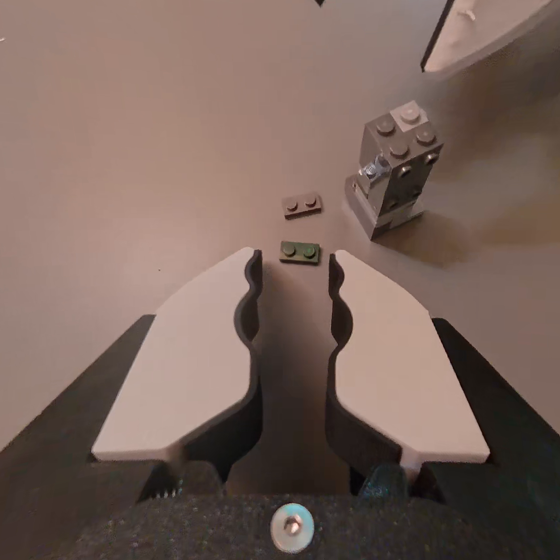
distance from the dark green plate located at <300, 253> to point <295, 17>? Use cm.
12.7
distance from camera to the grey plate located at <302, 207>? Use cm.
15.3
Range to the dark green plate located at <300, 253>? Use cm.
14.8
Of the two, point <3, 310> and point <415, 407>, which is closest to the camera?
point <415, 407>
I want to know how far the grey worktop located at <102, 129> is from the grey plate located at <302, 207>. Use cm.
10.8
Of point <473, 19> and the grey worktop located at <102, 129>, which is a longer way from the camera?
grey worktop located at <102, 129>
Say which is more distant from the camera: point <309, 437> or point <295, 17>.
point <295, 17>
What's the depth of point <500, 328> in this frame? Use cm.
13.2
